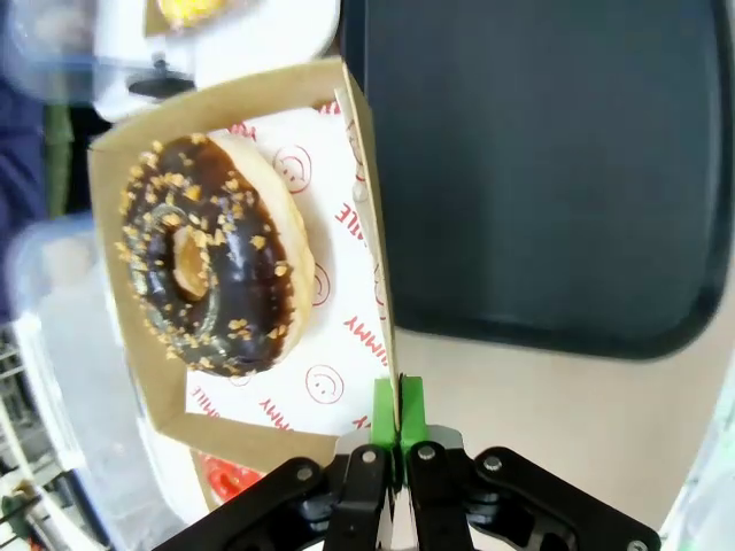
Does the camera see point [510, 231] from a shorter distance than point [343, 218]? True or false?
False
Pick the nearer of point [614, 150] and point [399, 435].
Point [399, 435]
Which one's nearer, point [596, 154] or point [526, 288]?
Point [596, 154]
